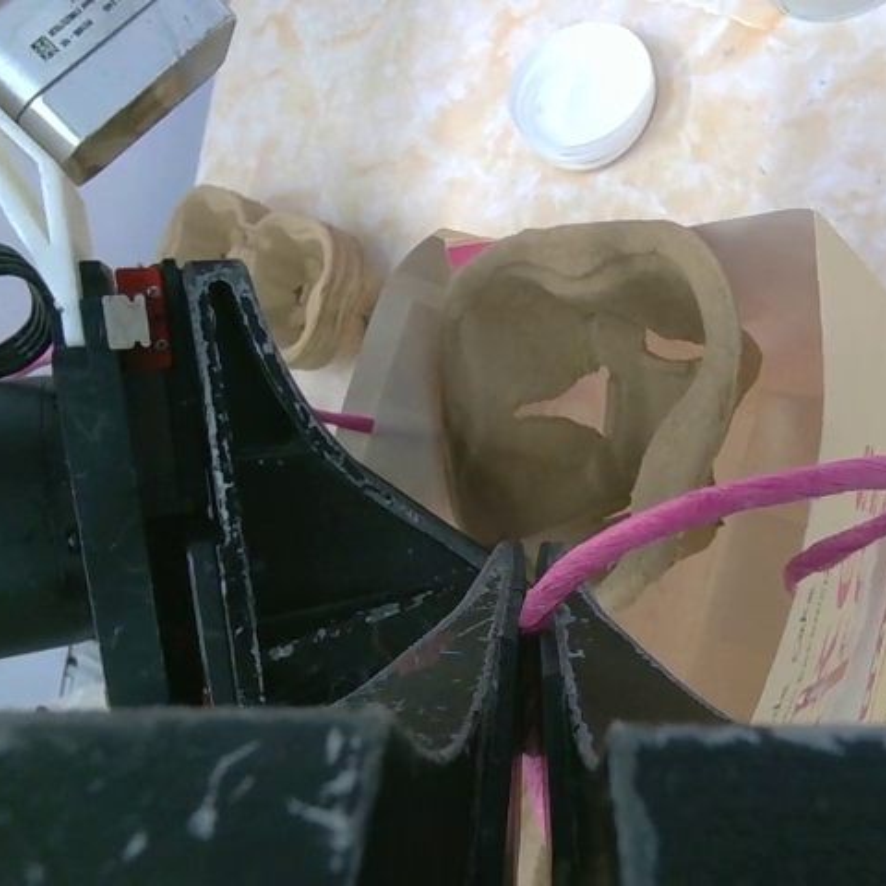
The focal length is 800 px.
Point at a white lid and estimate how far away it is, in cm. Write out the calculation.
Position in the image: (580, 102)
Edges: (532, 143), (642, 44)
Apparent span = sqrt((642 - 532)**2 + (143 - 44)**2) = 148 px
Actual span ~ 8.9 cm
Distance = focal length * actual span / apparent span = 800 * 8.9 / 148 = 48.1 cm
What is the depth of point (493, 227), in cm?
56.3
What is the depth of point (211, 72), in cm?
15.3
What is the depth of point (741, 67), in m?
0.475
